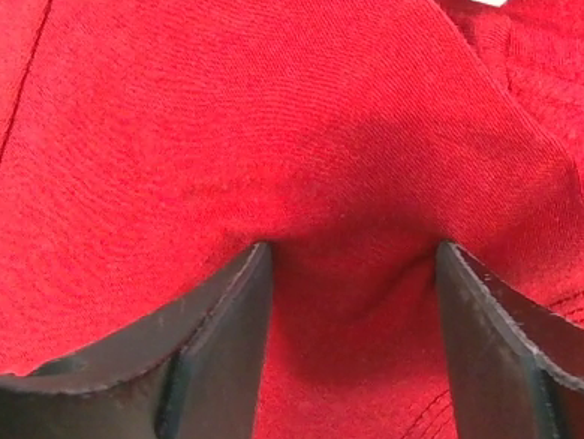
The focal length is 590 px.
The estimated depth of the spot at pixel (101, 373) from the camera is 7.1 cm.
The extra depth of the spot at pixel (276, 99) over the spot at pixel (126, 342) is 6.9 cm.
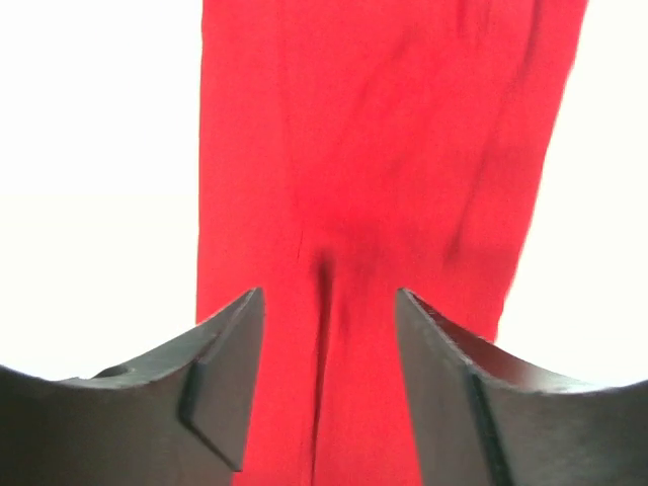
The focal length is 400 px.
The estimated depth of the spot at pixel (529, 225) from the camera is 25.8 cm.
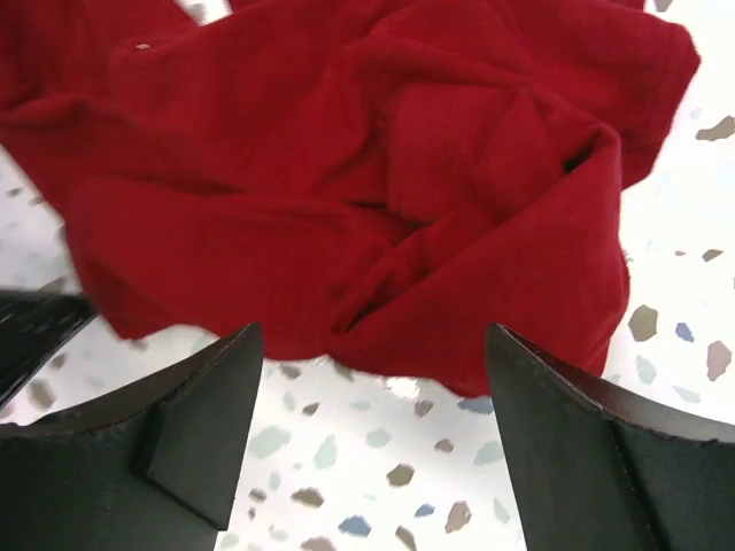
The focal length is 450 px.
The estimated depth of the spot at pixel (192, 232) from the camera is 23.1 cm.
